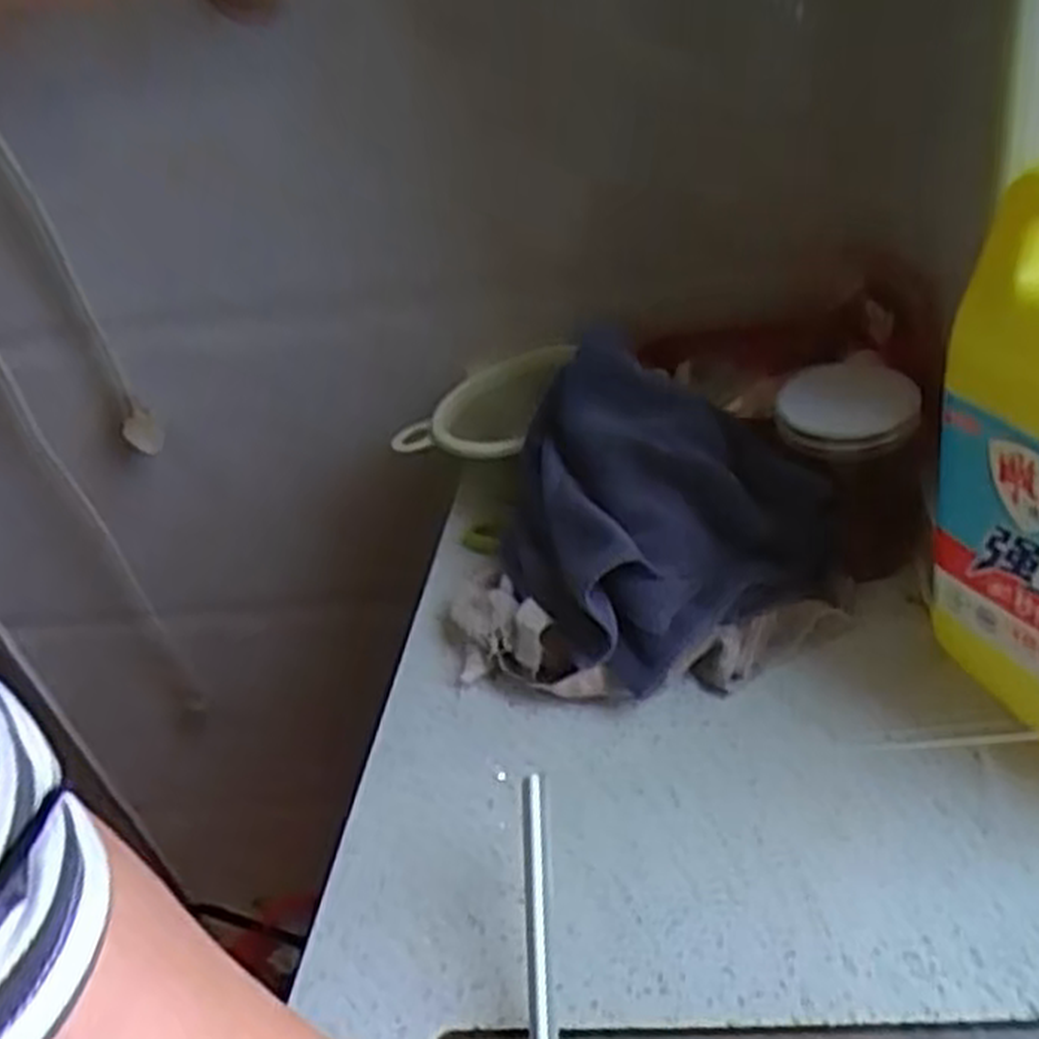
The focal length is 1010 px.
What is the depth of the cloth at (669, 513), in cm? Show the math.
Endpoints: (539, 407), (829, 597)
Actual size ≈ 21.3 cm
Size in the image = sqrt((829 - 539)^2 + (597 - 407)^2) = 347 px
Depth = focal length * actual size / size in the image = 1010 * 21.3 / 347 = 62.0 cm
